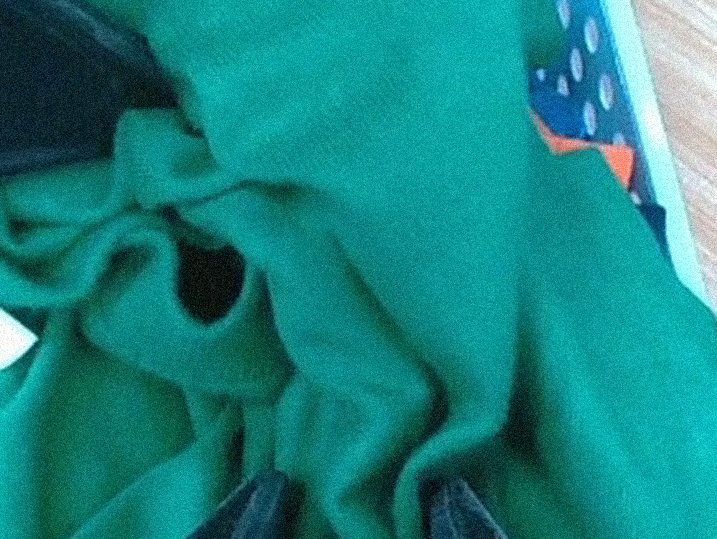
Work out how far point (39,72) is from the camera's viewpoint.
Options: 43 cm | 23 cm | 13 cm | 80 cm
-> 13 cm
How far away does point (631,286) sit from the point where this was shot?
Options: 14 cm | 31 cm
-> 14 cm
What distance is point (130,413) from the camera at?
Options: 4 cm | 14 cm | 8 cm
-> 14 cm
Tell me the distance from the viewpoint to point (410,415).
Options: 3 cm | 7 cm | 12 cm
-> 12 cm
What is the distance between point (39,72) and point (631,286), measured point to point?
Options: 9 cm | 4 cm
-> 9 cm
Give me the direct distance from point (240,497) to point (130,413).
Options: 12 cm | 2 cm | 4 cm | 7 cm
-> 2 cm
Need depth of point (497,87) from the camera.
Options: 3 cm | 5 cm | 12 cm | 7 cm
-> 12 cm
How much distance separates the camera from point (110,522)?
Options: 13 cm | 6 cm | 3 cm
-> 13 cm
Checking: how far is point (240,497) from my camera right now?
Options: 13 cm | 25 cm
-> 13 cm
